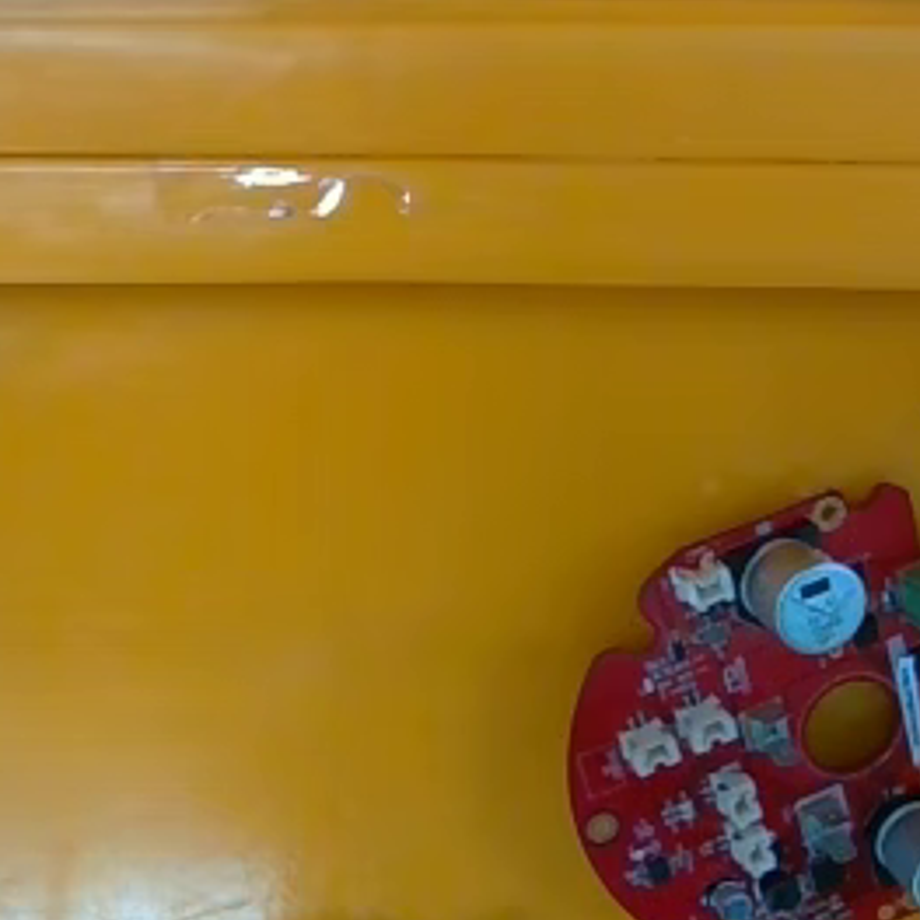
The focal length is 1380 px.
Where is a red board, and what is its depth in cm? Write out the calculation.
Location: (666, 855)
Edges: (614, 898), (913, 623)
Span in pixels = √((913 - 614)² + (898 - 623)²) = 406 px
True span ≈ 7.4 cm
Depth = focal length · true span / span in pixels = 1380 · 7.4 / 406 = 25.2 cm
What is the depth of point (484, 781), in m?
0.267
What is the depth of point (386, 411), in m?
0.240
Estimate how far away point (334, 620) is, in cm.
25.5
